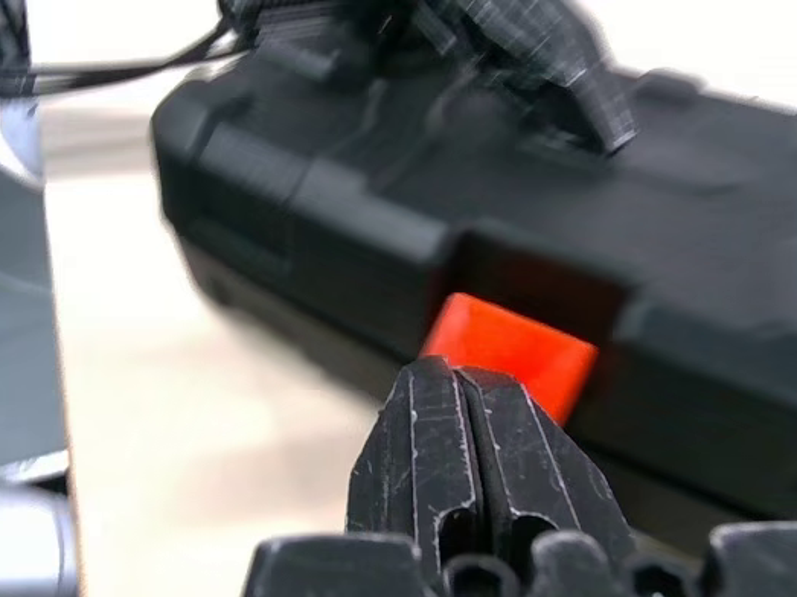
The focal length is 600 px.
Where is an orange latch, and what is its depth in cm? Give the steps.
Position in the image: (512, 351)
Endpoints: (438, 316), (582, 388)
Span in pixels = sqrt((582 - 438)^2 + (388 - 316)^2) = 161 px
Real span: about 3.7 cm
Distance = focal length * real span / span in pixels = 600 * 3.7 / 161 = 13.8 cm
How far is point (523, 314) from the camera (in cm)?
13.7
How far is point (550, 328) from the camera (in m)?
0.133
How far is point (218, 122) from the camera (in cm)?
15.7
